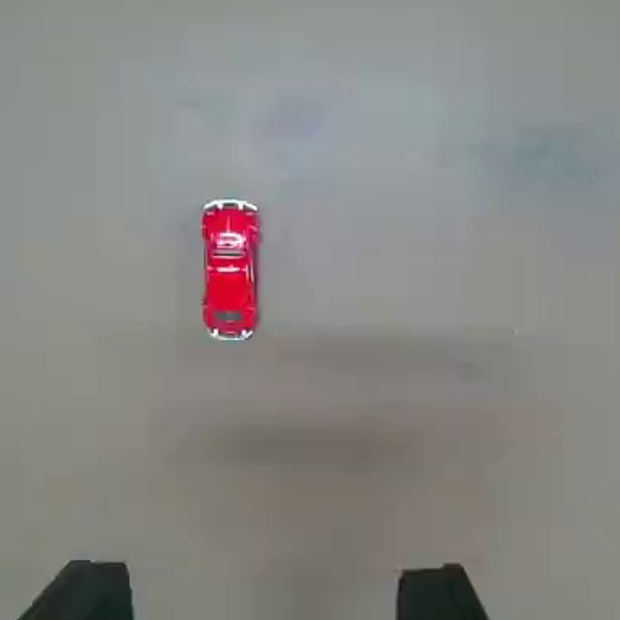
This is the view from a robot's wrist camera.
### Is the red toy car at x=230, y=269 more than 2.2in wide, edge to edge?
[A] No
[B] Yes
[A] No

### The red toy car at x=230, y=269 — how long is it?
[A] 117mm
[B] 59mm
[A] 117mm

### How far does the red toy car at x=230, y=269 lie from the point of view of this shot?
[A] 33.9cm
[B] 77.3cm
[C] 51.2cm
[C] 51.2cm

